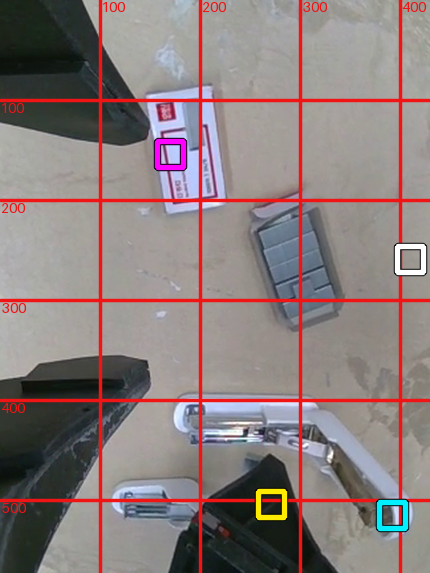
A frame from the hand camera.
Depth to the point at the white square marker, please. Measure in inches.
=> 15.1 inches
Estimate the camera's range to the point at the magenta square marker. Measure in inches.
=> 12.7 inches
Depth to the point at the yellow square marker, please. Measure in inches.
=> 12.3 inches
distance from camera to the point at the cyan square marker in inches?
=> 12.7 inches
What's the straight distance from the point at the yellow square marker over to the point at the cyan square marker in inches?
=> 2.8 inches
